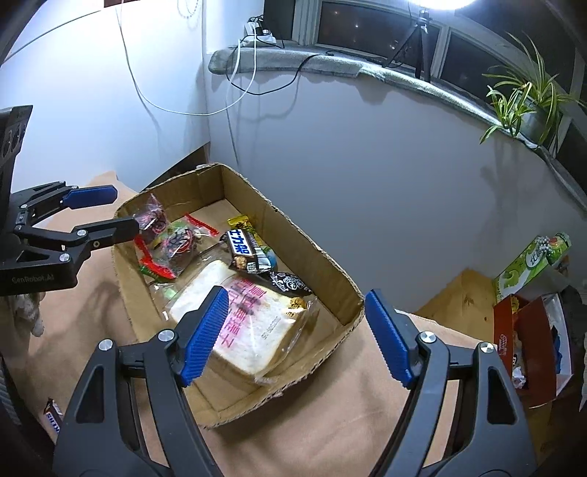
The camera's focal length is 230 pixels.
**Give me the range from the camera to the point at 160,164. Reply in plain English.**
The distance from the camera to the point at 160,164 comes out to 22.0 in.

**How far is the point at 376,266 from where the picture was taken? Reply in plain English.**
Seen from the camera, the point at 376,266 lies at a depth of 29.7 in.

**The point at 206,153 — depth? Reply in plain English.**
The distance from the camera to the point at 206,153 is 29.6 in.

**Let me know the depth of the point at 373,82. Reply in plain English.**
The distance from the camera to the point at 373,82 comes out to 15.4 in.

